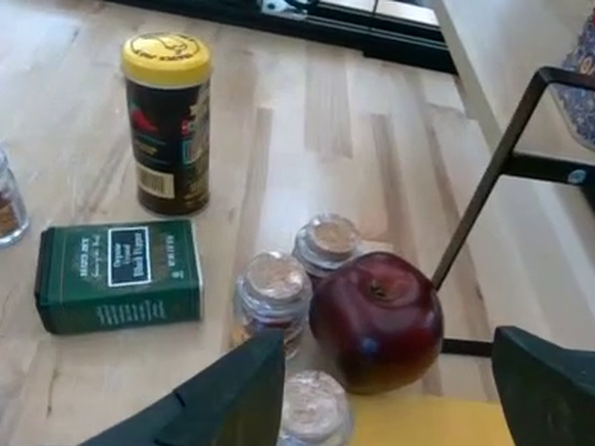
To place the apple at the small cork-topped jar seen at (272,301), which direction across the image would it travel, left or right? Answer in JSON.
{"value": "left"}

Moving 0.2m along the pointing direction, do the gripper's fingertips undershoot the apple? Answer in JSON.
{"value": false}

